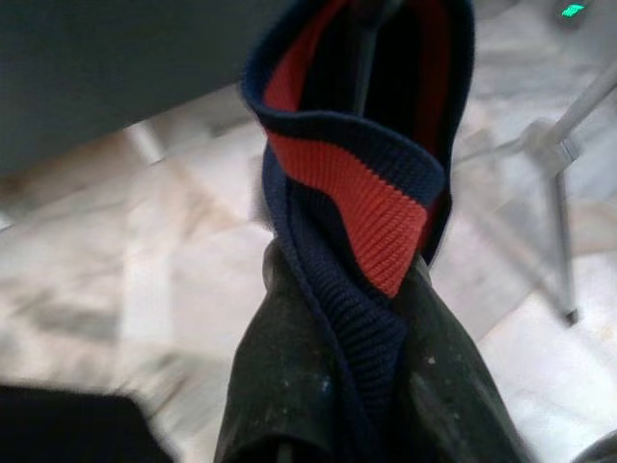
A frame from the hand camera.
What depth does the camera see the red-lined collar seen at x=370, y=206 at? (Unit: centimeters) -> about 5.7 cm
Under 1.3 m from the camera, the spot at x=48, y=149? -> yes
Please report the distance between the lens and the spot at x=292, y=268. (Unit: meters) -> about 0.063 m
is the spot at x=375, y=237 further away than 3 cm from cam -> yes
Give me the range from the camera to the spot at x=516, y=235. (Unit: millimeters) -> about 848 mm
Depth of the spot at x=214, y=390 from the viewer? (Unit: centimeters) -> about 72.5 cm
